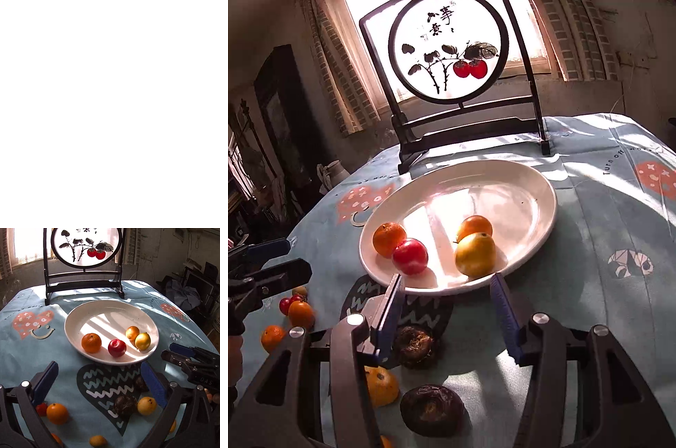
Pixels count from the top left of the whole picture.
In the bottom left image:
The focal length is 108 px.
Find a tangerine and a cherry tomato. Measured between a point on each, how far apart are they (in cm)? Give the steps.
Tangerine: pixel (91, 343), depth: about 22.0 cm
Cherry tomato: pixel (41, 408), depth: about 12.5 cm
Gap across the image: about 13.2 cm
Depth gap = 22.0 - 12.5 = 9.5 cm
Total distance = sqrt(gap across the image^2 + depth gap^2) = sqrt(13.2^2 + 9.5^2) = 16.3 cm
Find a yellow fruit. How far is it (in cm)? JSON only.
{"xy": [147, 405], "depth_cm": 13.3}
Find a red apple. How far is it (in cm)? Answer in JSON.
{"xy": [117, 347], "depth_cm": 21.0}
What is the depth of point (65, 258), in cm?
37.4
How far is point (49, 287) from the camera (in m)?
0.421
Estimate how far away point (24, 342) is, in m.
0.243
